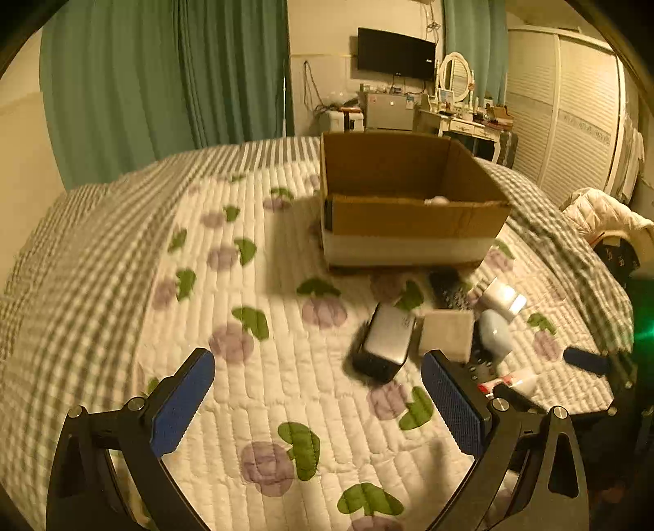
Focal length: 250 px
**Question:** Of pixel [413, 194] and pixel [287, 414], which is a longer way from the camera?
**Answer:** Pixel [413, 194].

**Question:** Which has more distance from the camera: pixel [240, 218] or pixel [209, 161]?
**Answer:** Pixel [209, 161].

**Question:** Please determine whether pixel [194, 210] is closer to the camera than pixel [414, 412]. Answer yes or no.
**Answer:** No.

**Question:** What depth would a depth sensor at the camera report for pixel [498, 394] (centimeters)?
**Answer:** 12.6 centimetres.

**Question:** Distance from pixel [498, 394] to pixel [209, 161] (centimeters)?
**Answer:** 64.3 centimetres.

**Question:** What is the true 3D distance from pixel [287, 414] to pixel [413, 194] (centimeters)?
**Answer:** 38.2 centimetres.

